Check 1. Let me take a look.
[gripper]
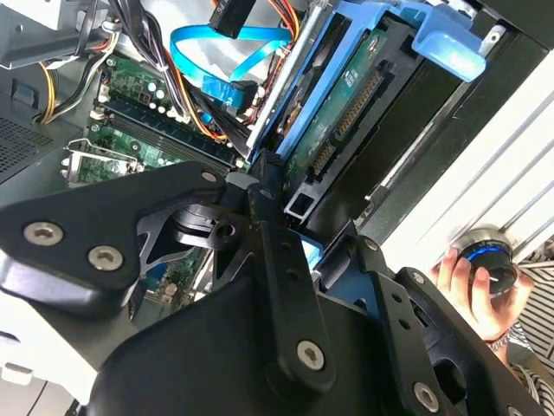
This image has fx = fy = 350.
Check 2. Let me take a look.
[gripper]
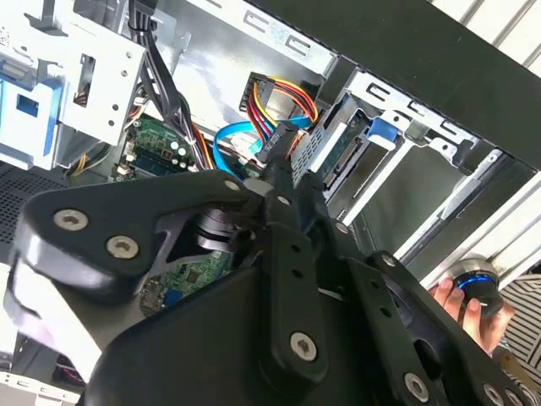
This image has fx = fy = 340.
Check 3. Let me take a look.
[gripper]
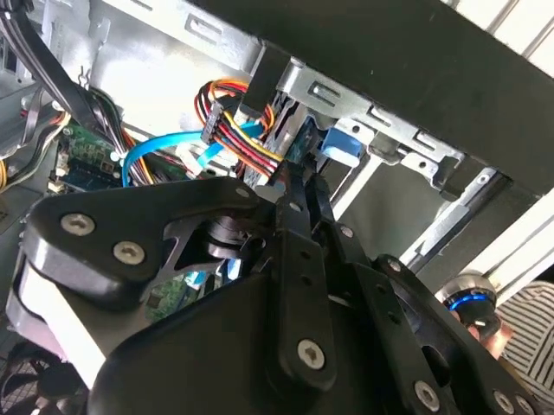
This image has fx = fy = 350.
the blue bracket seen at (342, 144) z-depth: 14.8 centimetres.
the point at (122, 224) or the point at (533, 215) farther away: The point at (533, 215).
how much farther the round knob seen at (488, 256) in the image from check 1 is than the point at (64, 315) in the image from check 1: 33.5 centimetres.
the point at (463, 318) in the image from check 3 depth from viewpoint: 39.0 centimetres.
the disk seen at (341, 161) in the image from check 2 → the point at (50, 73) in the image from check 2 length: 17.0 centimetres.
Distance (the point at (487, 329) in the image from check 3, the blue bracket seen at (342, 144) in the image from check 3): 36.7 centimetres.
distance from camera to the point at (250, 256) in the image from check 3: 10.7 centimetres.
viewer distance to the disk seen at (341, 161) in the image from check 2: 20.9 centimetres.
